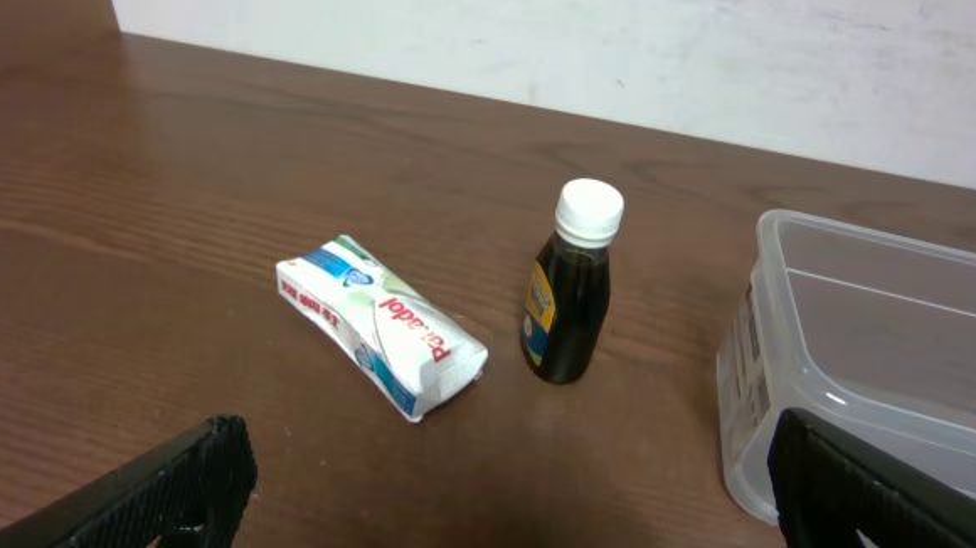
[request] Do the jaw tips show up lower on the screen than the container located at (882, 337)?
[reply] Yes.
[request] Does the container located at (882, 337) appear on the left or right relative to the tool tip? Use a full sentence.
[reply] Horizontally, the container located at (882, 337) is offset from the gripper to the right.
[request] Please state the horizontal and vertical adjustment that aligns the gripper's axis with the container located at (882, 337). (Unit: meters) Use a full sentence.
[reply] The alignment correction needed for the container located at (882, 337) in gripper coordinates is 0.216 meters to the right and 0.107 meters down.
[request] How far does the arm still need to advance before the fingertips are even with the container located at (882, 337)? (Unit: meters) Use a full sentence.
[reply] In the gripper's forward direction, the gap from the tips to the container located at (882, 337) measures 0.181 meters.
